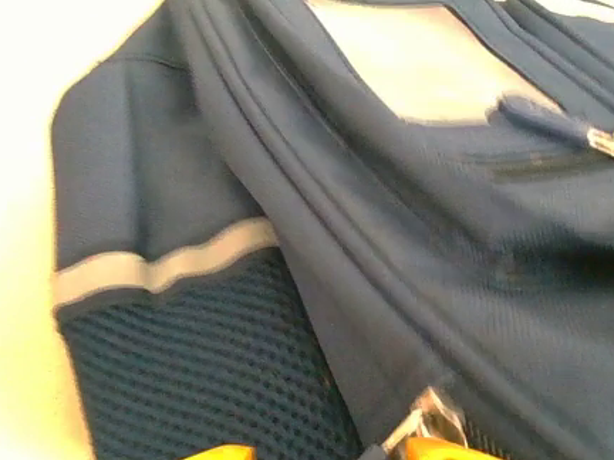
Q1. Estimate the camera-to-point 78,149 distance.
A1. I'd estimate 6.6 in.

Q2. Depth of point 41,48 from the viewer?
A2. Roughly 9.8 in.

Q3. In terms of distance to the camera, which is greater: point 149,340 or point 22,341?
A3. It would be point 22,341.

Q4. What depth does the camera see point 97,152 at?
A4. The camera is 6.6 in from point 97,152.

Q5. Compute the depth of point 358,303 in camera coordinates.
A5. Maybe 4.6 in.

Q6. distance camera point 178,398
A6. It's about 5.3 in away.

